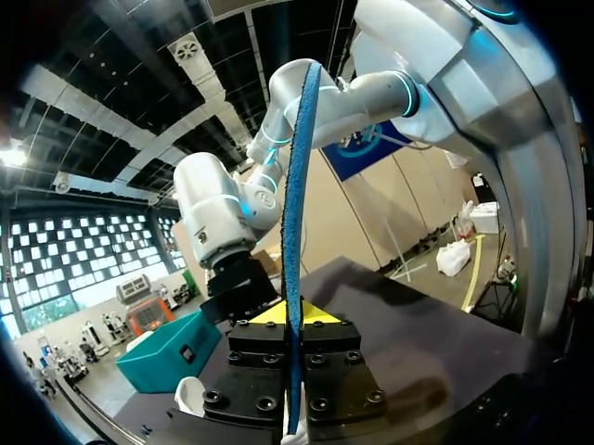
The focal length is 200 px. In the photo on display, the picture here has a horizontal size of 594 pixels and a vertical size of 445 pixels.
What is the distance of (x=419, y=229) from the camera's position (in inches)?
83.59

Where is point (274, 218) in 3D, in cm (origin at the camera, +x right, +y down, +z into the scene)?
(-4.1, -1.7, 37.8)

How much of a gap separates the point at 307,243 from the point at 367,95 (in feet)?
6.332

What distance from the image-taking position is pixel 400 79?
0.296m

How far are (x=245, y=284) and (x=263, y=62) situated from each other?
5683mm

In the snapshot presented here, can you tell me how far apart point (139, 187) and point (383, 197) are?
26.058ft

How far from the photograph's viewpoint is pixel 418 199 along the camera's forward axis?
6.837 feet

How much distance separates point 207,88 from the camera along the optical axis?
11.797ft

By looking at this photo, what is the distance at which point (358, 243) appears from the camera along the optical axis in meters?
2.129

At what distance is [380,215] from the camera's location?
6.837 ft

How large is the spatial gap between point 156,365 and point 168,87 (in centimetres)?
548.8

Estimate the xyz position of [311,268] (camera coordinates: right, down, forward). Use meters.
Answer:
(0.182, 0.472, 2.213)

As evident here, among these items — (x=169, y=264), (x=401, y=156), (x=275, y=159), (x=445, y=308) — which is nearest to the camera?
(x=445, y=308)

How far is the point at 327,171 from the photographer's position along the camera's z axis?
2072 mm

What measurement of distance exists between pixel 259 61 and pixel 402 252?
17.428ft

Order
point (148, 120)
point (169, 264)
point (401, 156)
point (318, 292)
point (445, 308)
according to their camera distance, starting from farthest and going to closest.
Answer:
1. point (169, 264)
2. point (148, 120)
3. point (401, 156)
4. point (318, 292)
5. point (445, 308)

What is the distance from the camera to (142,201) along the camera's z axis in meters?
6.498

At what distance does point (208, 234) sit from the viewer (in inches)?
9.60

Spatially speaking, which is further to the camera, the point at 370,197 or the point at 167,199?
the point at 167,199

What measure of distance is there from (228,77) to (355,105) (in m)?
5.404

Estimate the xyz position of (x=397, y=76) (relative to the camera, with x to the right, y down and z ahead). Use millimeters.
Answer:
(229, -339, 296)

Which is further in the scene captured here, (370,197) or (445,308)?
(370,197)

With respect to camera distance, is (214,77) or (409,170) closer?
(409,170)
